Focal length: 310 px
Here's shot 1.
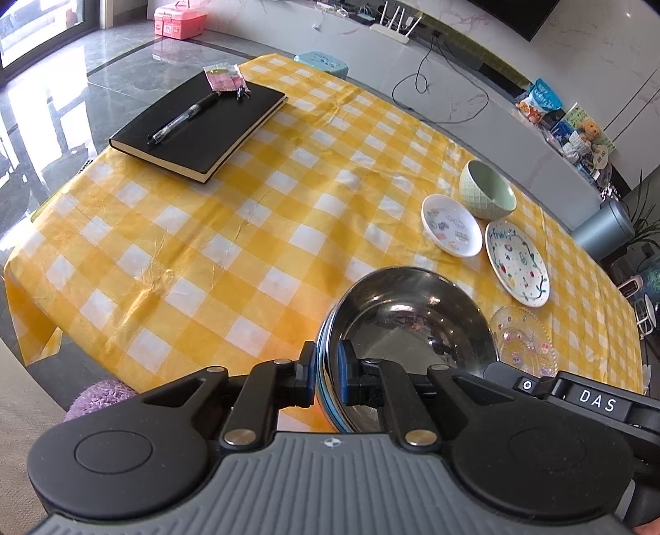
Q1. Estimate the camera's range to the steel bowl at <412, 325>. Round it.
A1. 19 centimeters

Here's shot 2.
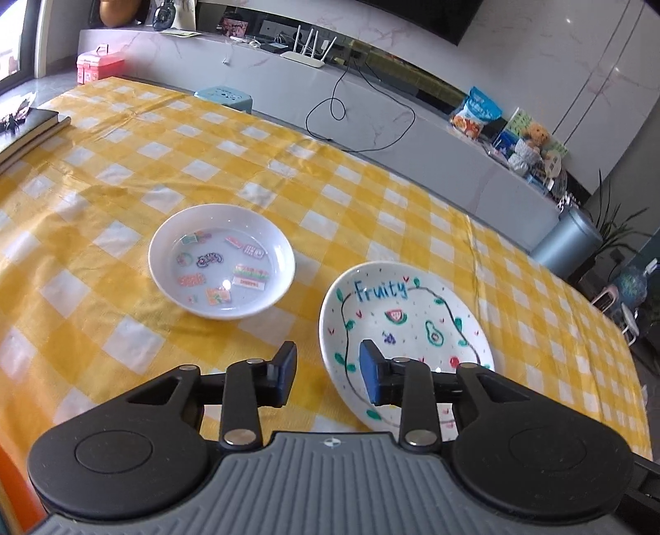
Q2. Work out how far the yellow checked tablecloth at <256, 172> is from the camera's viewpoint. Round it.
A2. 28 centimeters

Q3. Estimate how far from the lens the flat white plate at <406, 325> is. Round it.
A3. 22 centimeters

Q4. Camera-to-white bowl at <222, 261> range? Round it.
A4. 20 centimeters

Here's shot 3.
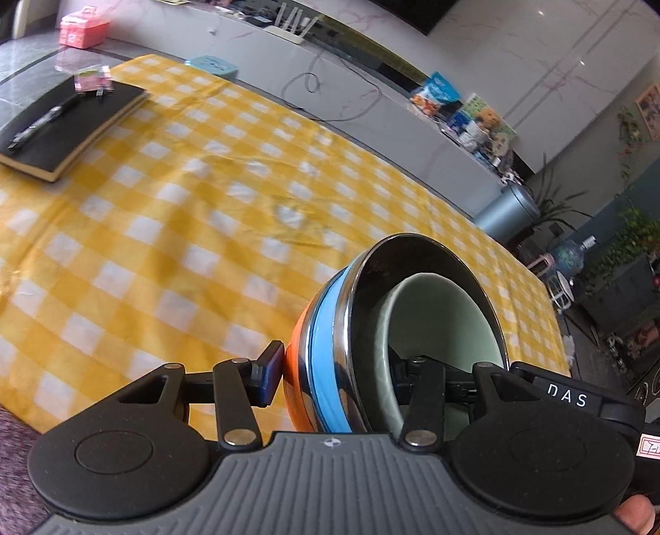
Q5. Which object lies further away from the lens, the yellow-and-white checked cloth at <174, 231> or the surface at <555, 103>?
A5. the surface at <555, 103>

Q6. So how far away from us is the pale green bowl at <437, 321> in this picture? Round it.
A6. 16 centimeters

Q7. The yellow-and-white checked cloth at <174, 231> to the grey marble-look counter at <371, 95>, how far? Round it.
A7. 137 centimeters

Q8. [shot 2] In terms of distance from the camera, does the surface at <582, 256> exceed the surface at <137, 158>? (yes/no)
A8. yes

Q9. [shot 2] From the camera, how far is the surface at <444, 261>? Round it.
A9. 30 centimeters

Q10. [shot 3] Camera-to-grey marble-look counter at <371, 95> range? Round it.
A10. 129 centimeters

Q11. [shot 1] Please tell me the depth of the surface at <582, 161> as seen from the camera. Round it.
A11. 120 centimeters

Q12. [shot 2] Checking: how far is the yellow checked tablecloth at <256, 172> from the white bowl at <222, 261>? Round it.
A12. 12 centimeters

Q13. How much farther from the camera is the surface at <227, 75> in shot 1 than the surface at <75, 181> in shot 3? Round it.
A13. 14 centimeters

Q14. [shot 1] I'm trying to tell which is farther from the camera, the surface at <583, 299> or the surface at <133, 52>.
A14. the surface at <133, 52>

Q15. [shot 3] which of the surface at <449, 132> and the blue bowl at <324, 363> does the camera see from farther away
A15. the surface at <449, 132>

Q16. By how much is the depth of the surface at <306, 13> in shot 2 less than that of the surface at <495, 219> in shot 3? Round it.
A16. 44 centimeters

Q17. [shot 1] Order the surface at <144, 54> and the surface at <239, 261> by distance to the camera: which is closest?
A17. the surface at <239, 261>

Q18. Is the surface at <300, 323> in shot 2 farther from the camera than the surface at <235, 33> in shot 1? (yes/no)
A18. no

